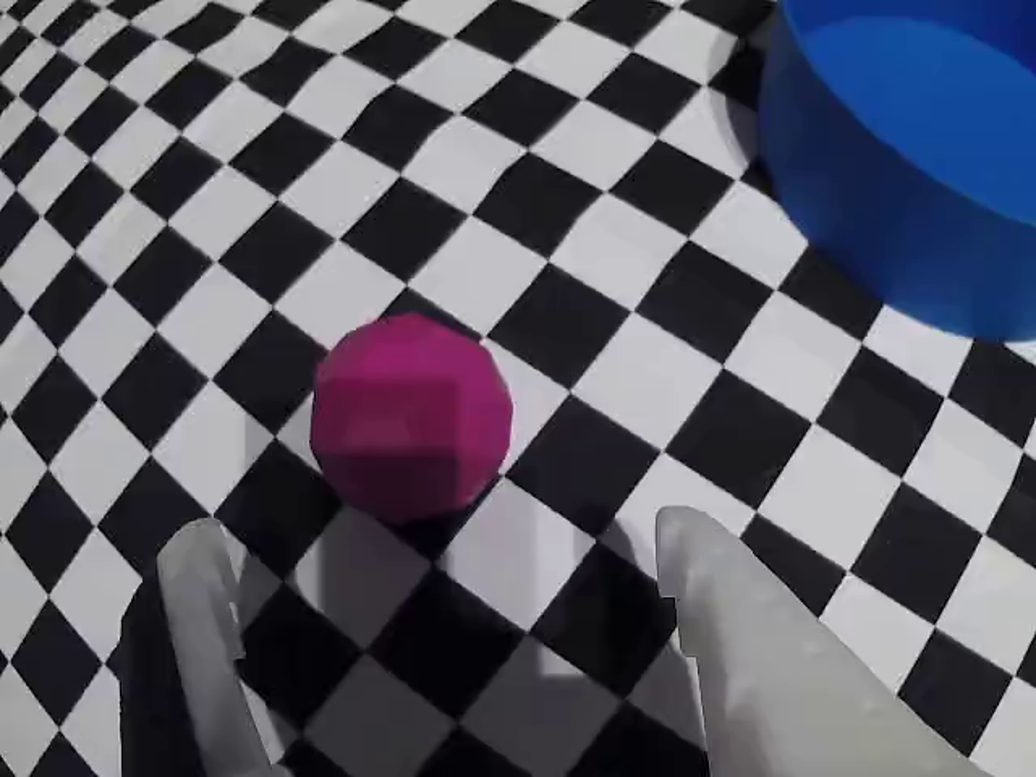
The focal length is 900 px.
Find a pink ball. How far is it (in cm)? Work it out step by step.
Position in the image: (411, 403)
Edge pixels: (318, 375), (499, 466)
Span in the image = √((499 - 318)² + (466 - 375)²) = 203 px
Physical span ≈ 3.2 cm
Distance = focal length · physical span / span in the image = 900 · 3.2 / 203 = 14.2 cm
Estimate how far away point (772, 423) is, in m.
0.16
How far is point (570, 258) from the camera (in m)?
0.18
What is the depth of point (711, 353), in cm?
16.6
